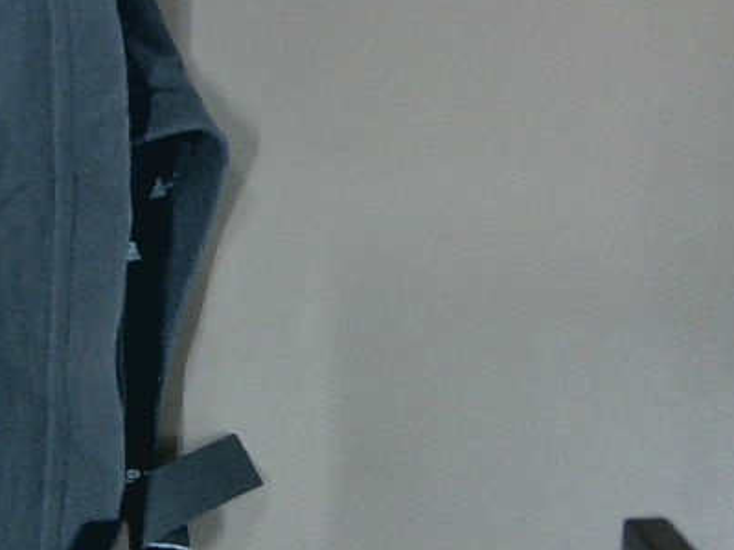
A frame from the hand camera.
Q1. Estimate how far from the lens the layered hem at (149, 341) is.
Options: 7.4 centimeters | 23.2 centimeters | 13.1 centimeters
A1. 23.2 centimeters

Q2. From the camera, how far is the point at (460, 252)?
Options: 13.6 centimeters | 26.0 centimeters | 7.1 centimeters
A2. 26.0 centimeters

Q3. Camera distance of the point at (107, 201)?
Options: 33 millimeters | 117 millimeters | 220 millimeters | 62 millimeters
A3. 220 millimeters

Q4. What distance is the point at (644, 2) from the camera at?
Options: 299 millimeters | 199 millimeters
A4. 299 millimeters

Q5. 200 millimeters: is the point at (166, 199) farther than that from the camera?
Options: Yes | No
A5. Yes

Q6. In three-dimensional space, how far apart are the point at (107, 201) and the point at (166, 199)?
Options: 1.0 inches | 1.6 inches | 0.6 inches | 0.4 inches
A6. 1.0 inches

